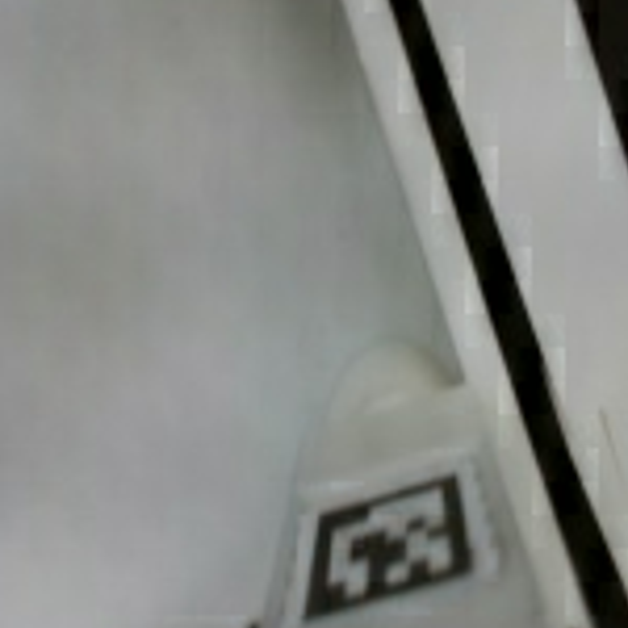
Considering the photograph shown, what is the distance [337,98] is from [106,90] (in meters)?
0.048

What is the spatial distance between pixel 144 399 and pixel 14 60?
0.047m

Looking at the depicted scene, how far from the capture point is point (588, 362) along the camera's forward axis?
0.358 feet

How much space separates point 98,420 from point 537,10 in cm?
10.5

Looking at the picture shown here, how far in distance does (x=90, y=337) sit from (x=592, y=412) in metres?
0.105

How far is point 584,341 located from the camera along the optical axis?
0.109 metres

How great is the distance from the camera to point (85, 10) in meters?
0.141

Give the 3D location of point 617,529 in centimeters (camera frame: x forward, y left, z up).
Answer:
(11.1, -5.3, -2.1)

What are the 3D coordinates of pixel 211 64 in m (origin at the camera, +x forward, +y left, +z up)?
(0.138, 0.021, 0.029)

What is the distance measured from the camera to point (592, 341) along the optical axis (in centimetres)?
10.9

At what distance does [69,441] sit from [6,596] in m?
0.028

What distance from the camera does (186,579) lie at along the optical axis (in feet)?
0.470

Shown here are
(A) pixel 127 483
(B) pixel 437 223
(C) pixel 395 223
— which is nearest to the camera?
(B) pixel 437 223

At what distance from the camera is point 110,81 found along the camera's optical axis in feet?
0.467

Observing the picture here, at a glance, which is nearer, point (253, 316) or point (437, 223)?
point (437, 223)

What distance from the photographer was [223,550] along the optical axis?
141 millimetres

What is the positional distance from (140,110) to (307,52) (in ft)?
0.118

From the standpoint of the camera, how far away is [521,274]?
108 millimetres

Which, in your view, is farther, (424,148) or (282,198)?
(282,198)

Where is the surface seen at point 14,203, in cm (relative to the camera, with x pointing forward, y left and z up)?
(14.9, 6.4, 1.3)

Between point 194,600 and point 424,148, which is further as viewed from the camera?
point 194,600

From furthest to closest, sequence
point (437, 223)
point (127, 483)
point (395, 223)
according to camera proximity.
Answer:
point (127, 483) > point (395, 223) > point (437, 223)

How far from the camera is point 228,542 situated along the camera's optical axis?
0.141 metres
